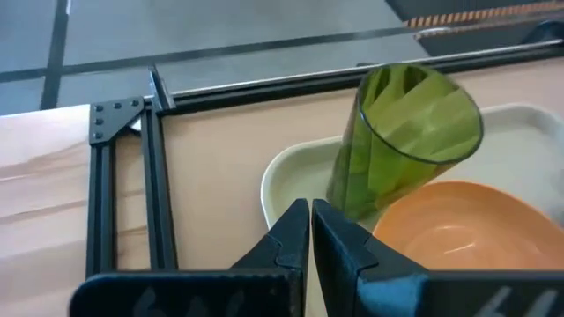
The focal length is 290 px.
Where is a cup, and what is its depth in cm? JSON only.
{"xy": [414, 132], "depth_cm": 25.2}
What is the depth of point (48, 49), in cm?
175.0
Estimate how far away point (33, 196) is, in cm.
34.5
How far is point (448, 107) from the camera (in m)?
0.23
